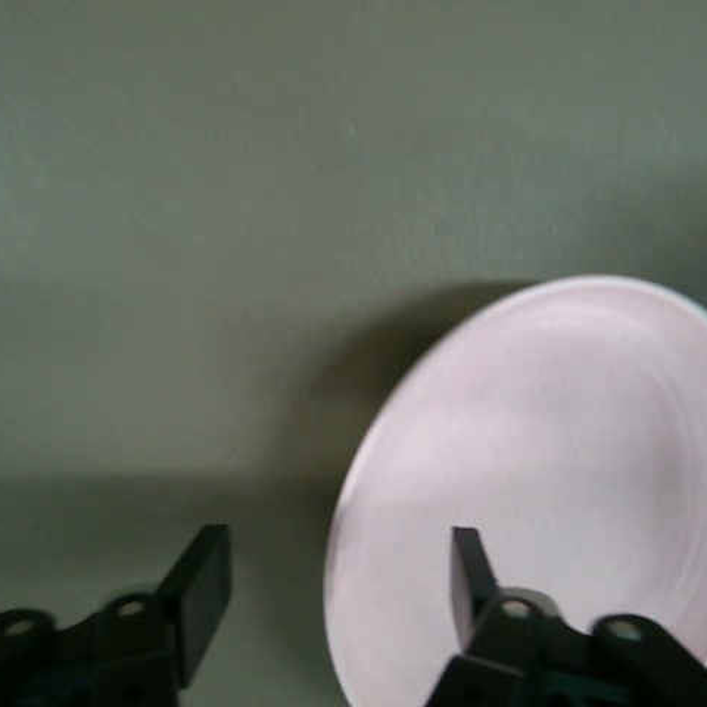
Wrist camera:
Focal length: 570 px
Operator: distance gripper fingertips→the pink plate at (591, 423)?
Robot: Approx. 4.9 in
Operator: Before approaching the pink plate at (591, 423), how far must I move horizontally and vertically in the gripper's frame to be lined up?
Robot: 3.9 in to the right, 1.2 in up
